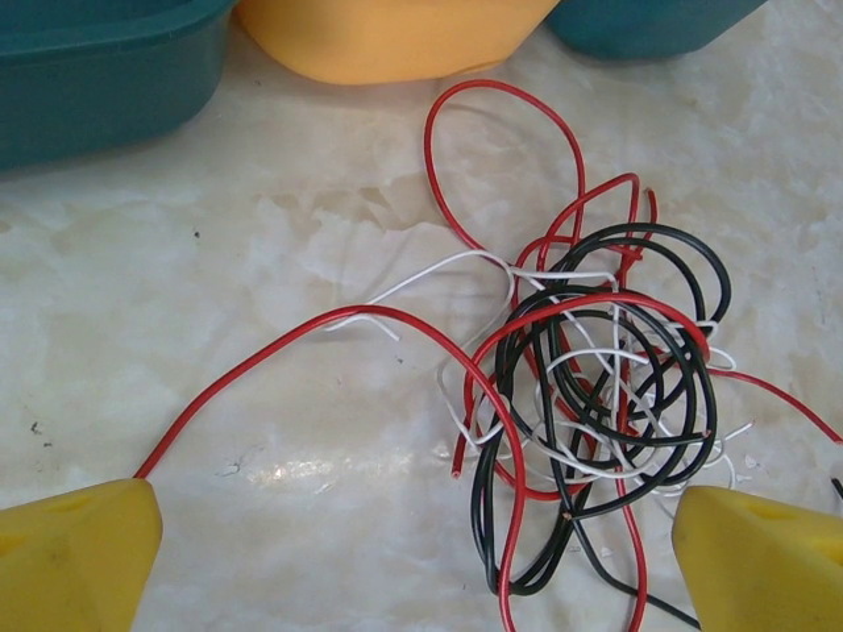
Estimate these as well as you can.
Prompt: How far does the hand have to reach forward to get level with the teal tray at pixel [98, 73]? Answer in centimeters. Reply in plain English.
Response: 7.7 cm in the pointing direction.

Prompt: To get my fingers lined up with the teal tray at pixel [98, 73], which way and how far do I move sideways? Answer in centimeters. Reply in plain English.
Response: Roughly 8.3 cm to the left.

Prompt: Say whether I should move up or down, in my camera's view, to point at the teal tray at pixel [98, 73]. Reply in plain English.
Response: Up, in its own frame.

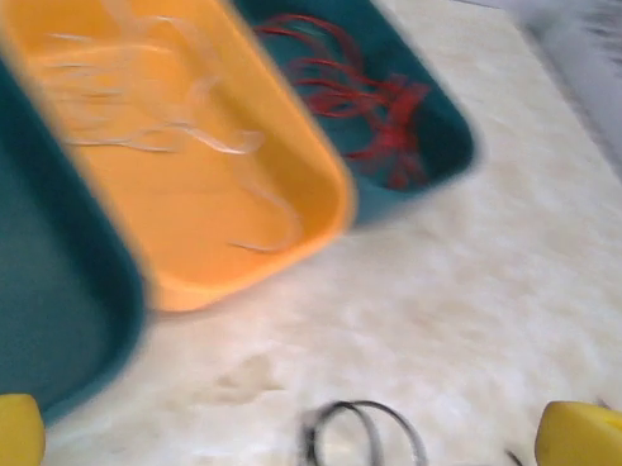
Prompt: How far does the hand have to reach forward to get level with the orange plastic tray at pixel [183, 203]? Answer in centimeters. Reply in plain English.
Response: 25.7 cm in the pointing direction.

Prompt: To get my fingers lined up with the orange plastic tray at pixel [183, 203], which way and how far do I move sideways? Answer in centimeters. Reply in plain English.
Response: Roughly 7.5 cm to the left.

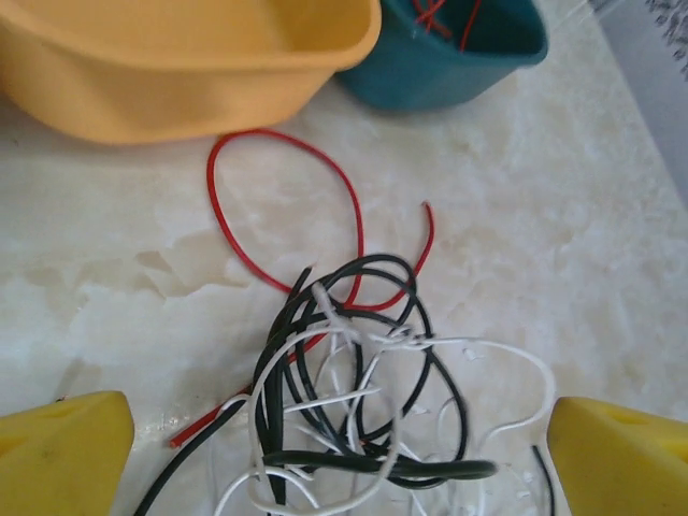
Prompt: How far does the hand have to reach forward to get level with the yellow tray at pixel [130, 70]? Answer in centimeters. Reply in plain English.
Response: 6.4 cm in the pointing direction.

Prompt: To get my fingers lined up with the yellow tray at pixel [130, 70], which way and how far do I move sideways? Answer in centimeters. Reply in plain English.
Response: Roughly 6.1 cm to the left.

